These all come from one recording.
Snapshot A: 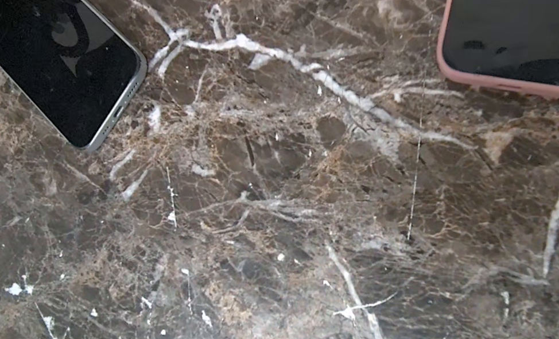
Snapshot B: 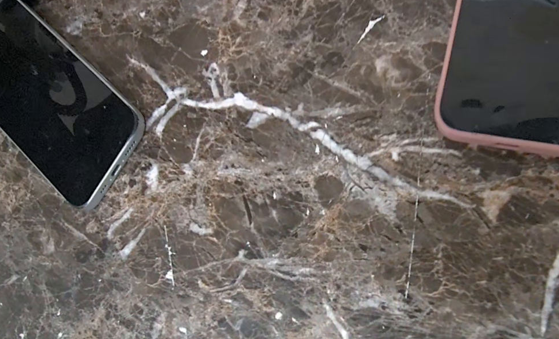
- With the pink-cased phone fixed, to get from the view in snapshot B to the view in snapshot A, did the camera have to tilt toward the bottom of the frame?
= yes
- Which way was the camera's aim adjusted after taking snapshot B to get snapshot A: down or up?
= down
